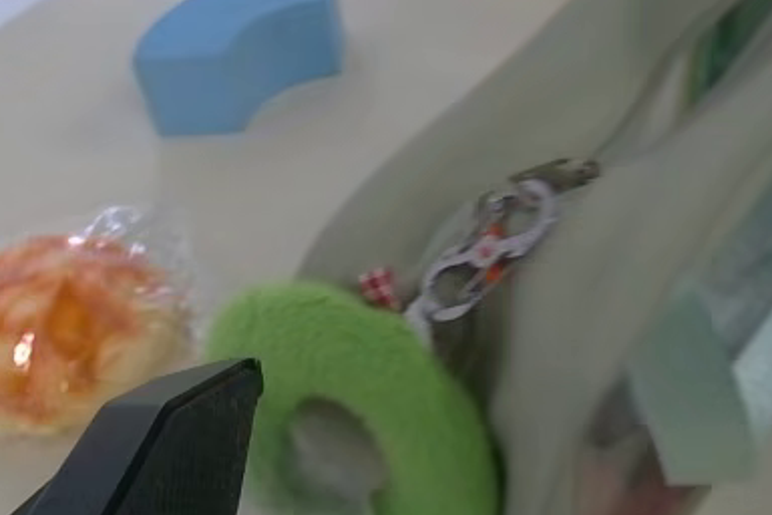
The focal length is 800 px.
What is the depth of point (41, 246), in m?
0.333
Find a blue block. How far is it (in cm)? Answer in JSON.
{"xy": [260, 35], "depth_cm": 42.6}
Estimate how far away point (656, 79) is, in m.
0.213
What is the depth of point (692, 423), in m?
0.194
